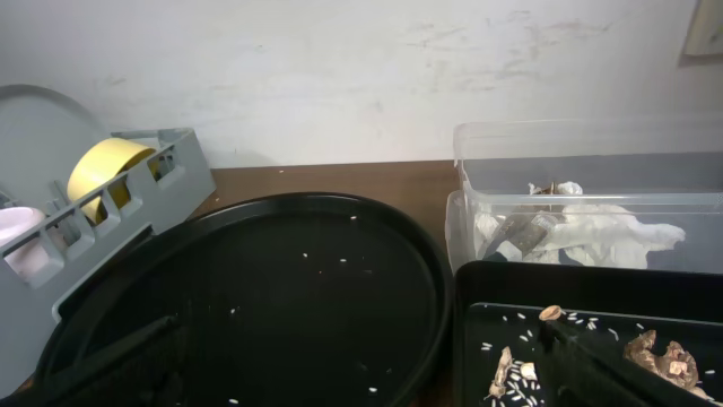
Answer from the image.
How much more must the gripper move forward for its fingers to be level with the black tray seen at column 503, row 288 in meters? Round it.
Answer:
0.19 m
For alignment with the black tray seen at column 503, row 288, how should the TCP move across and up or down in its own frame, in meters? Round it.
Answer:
right: 0.12 m, down: 0.13 m
